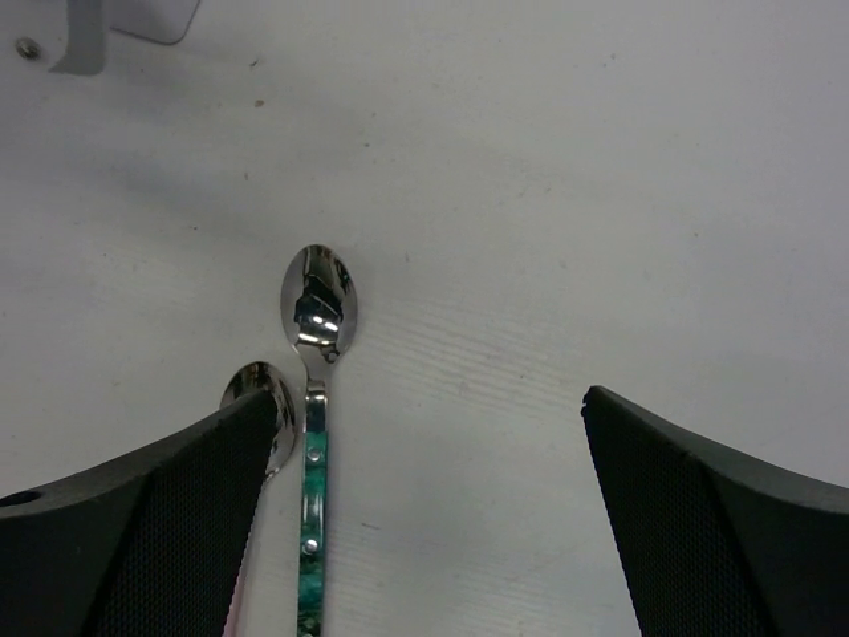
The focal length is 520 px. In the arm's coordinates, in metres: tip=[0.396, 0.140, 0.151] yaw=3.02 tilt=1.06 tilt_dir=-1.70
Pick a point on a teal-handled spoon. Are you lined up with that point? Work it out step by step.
Teal-handled spoon: pixel (319, 312)
Going straight down, the gripper lands at: (432, 406)
Error right in the image ~ -0.057 m
Error up in the image ~ 0.046 m
Image right, in the arm's axes = (cos(yaw), sin(yaw)) = (cos(3.02), sin(3.02)) = (-0.993, 0.121)
Image up, in the arm's axes = (-sin(yaw), cos(yaw)) = (-0.121, -0.993)
Move = error right * image right + error up * image up = -0.057 * (-0.993, 0.121) + 0.046 * (-0.121, -0.993) = (0.051, -0.053) m
New position = tip + move = (0.396, 0.140) + (0.051, -0.053) = (0.447, 0.087) m
Length of the move = sqrt(0.051**2 + (-0.053)**2) = 0.074 m
Lined up (within 0.02 m)? 0.074 >= 0.02, so no
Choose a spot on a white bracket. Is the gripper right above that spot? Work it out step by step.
White bracket: pixel (80, 33)
Going straight down, the gripper lands at: (432, 406)
Error right in the image ~ -0.104 m
Error up in the image ~ 0.104 m
Image right, in the arm's axes = (cos(yaw), sin(yaw)) = (cos(3.02), sin(3.02)) = (-0.993, 0.121)
Image up, in the arm's axes = (-sin(yaw), cos(yaw)) = (-0.121, -0.993)
Move = error right * image right + error up * image up = -0.104 * (-0.993, 0.121) + 0.104 * (-0.121, -0.993) = (0.091, -0.116) m
New position = tip + move = (0.396, 0.140) + (0.091, -0.116) = (0.487, 0.024) m
Length of the move = sqrt(0.091**2 + (-0.116)**2) = 0.147 m
Lined up (within 0.02 m)? 0.147 >= 0.02, so no
